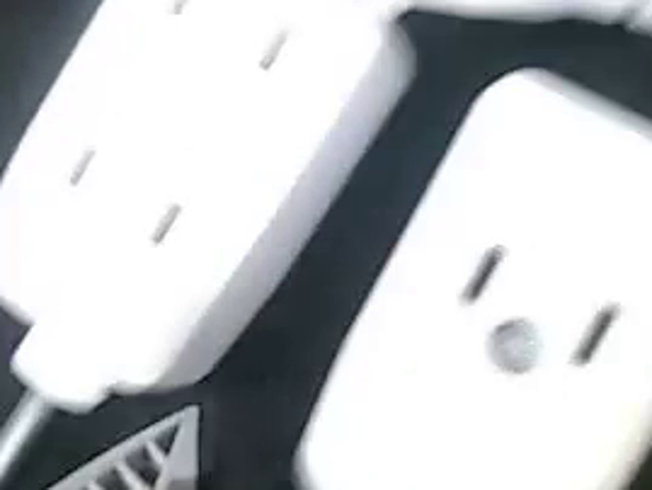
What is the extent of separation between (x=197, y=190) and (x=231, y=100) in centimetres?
1.0

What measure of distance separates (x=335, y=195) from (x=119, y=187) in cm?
2.8

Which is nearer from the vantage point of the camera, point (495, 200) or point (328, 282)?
point (495, 200)

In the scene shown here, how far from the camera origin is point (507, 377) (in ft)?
0.351

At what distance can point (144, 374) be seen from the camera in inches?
4.66

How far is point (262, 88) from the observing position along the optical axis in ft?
0.378

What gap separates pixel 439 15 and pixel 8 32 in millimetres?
56

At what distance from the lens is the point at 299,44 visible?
0.115 m

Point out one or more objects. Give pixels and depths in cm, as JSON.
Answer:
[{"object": "slotted socket", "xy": [182, 139], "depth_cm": 11.7}, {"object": "three-hole socket", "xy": [532, 335], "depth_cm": 10.7}]

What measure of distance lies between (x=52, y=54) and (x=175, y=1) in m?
0.030

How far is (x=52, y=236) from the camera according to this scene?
0.120m

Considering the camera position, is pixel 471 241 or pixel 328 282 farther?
pixel 328 282

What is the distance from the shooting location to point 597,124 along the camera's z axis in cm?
10.8

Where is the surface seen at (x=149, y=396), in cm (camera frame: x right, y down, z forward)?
(-2.2, 1.9, 13.5)

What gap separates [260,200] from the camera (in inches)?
4.51

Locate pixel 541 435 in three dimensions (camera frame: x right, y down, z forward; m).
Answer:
(0.021, 0.018, 0.106)

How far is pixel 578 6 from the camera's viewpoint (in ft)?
0.392
